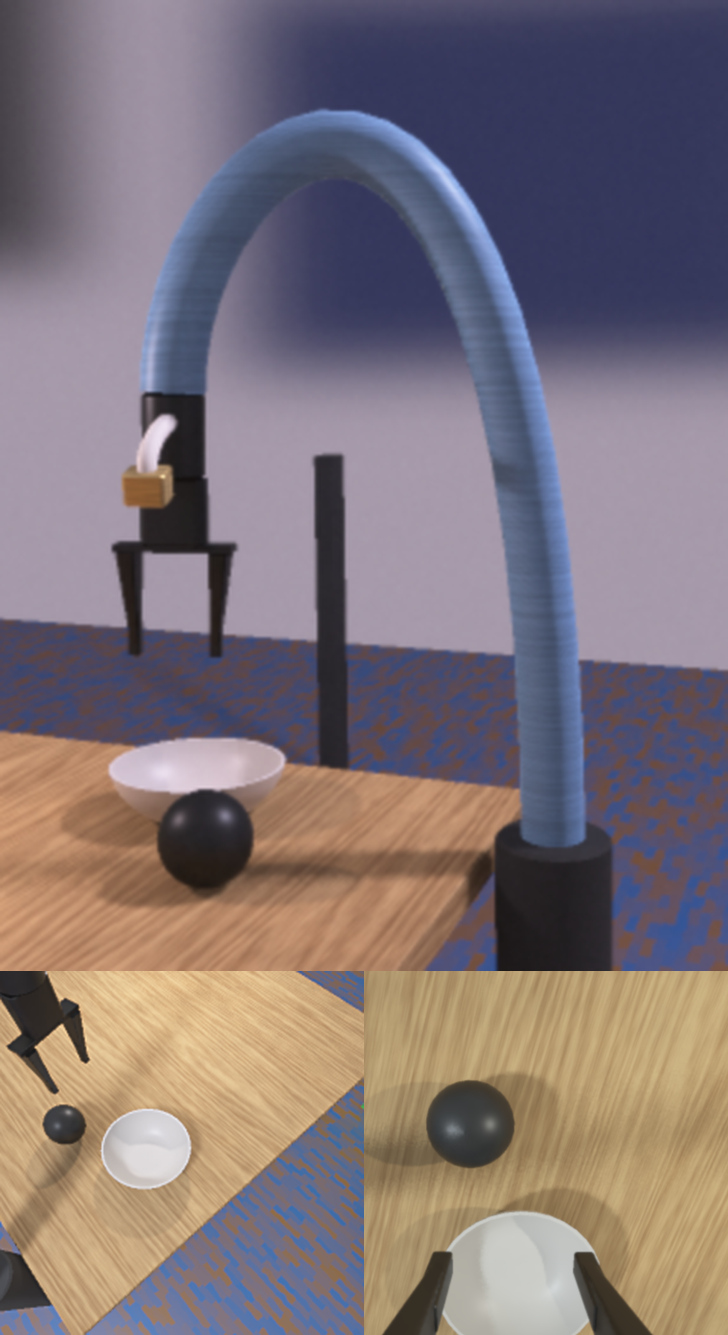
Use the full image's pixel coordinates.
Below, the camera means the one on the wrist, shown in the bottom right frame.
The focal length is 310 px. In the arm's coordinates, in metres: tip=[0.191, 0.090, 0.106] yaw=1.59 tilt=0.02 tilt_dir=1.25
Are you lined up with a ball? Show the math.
Ball: at (470, 1123)
Going straight down, the gripper lands at: (505, 1160)
Offset right in the image ≈ -0.027 m
Offset up in the image ≈ 0.049 m
Image right, in the arm's axes = (cos(yaw), sin(yaw)) = (cos(1.59), sin(1.59)) = (-0.019, 1.000)
Image up, in the arm's axes = (-sin(yaw), cos(yaw)) = (-1.000, -0.019)
Move = offset right · image right + offset up · image up = -0.027 · (-0.019, 1.000) + 0.049 · (-1.000, -0.019) = (-0.048, -0.028) m
Goal = tip + move = (0.191, 0.090) + (-0.048, -0.028) = (0.143, 0.062) m
Length of the move = √((-0.048)² + (-0.028)²) = 0.056 m
Lined up (within 0.02 m)? 0.056 ≥ 0.02, so no
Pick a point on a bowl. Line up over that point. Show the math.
Bowl: at (516, 1284)
Going straight down, the gripper lands at: (505, 1160)
Offset right in the image ≈ 0.012 m
Offset up in the image ≈ -0.134 m
Image right, in the arm's axes = (cos(yaw), sin(yaw)) = (cos(1.59), sin(1.59)) = (-0.019, 1.000)
Image up, in the arm's axes = (-sin(yaw), cos(yaw)) = (-1.000, -0.019)
Move = offset right · image right + offset up · image up = 0.012 · (-0.019, 1.000) + (-0.134) · (-1.000, -0.019) = (0.134, 0.015) m
Goal = tip + move = (0.191, 0.090) + (0.134, 0.015) = (0.325, 0.105) m
Length of the move = √(0.134² + 0.015²) = 0.135 m
Lined up before moving (within 0.02 m)? 0.135 ≥ 0.02, so no
